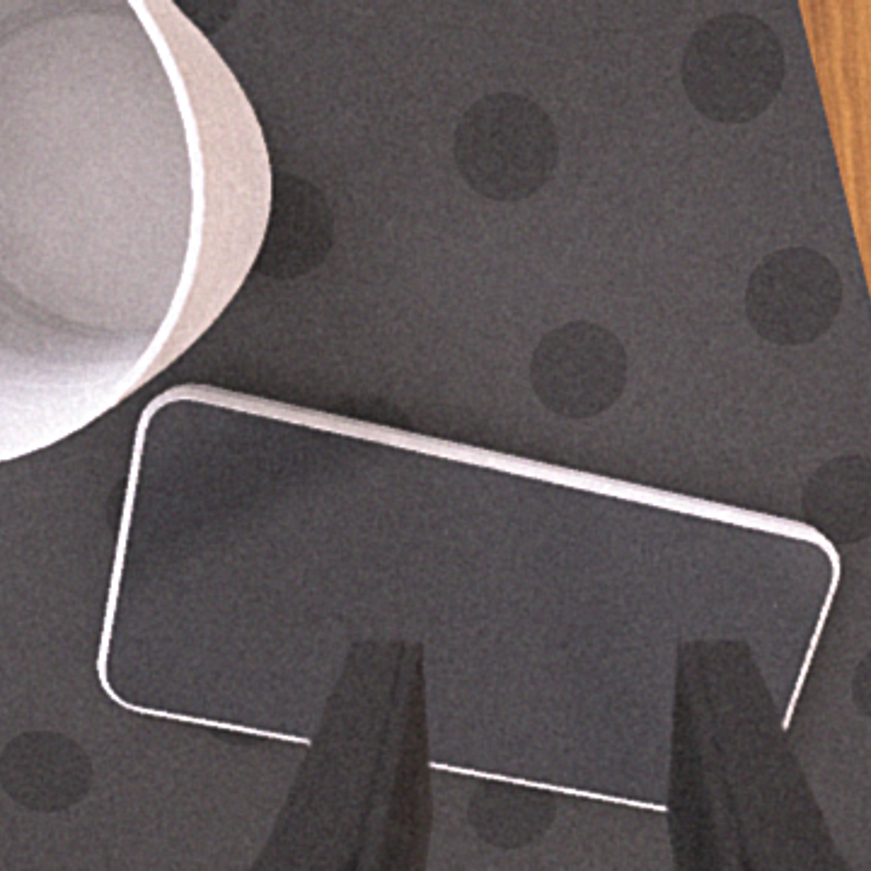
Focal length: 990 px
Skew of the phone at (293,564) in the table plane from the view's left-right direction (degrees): 13
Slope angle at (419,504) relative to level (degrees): 0
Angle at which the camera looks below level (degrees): 76
